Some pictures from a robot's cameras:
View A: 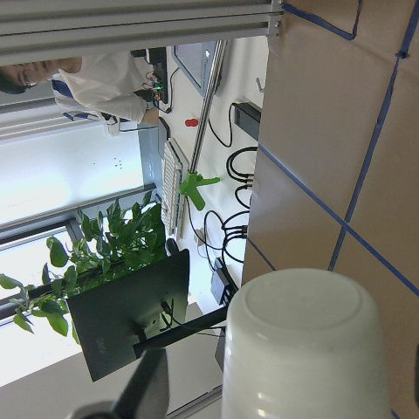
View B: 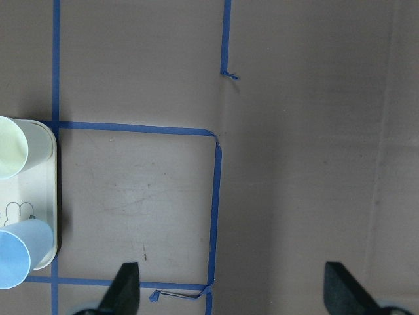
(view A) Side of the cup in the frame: right.
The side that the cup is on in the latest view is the left.
